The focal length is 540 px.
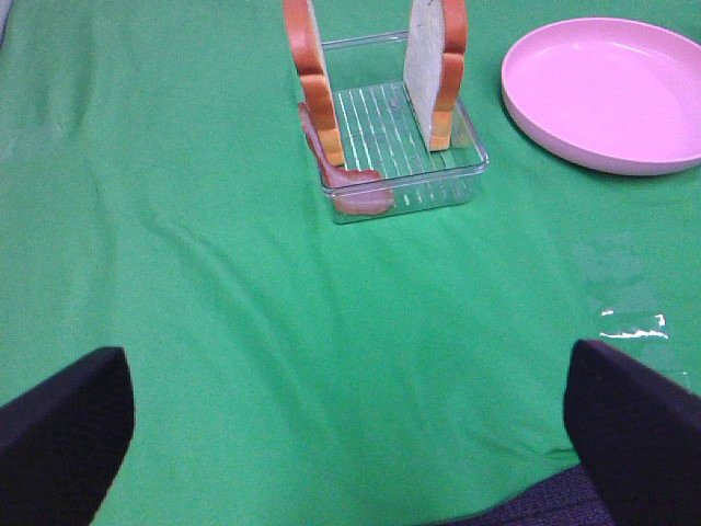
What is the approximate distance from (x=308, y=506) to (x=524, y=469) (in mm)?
133

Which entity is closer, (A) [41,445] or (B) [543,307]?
(A) [41,445]

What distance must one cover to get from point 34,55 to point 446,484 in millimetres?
609

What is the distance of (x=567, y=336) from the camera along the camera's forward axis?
1.255 feet

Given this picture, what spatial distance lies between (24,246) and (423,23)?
1.243 feet

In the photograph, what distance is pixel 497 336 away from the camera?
0.385 meters

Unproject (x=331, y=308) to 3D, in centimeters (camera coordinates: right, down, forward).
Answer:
(-1.3, 5.2, 40.4)

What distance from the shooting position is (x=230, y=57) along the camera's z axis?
1.951 ft

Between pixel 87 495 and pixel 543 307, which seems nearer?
pixel 87 495

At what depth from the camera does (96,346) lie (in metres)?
0.393

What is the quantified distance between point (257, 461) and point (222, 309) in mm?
115

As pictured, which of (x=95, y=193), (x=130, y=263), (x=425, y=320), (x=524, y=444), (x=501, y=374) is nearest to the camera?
(x=524, y=444)

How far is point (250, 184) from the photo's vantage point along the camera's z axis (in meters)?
0.481

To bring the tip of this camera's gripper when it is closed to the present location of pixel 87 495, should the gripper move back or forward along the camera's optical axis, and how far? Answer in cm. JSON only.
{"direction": "back", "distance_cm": 2.0}

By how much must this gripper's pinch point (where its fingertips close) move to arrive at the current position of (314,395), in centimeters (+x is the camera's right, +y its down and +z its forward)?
(-2.3, 7.3, 24.4)

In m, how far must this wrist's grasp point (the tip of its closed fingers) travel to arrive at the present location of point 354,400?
0.253

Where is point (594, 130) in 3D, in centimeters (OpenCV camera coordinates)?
(22.3, -9.8, 49.5)

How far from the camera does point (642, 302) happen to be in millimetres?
396

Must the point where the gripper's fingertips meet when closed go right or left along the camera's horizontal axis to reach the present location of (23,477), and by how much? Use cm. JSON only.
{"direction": "left", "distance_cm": 4.9}

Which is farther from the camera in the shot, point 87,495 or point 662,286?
point 662,286

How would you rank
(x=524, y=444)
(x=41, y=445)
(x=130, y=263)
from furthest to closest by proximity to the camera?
(x=130, y=263) > (x=524, y=444) > (x=41, y=445)

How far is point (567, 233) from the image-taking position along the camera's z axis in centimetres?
43.6

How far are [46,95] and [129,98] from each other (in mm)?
88

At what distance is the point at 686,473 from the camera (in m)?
0.083

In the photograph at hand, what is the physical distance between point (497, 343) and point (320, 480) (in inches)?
5.95

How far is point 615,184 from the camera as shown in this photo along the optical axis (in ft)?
1.522

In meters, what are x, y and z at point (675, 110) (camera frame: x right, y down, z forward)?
(0.304, -0.120, 0.508)
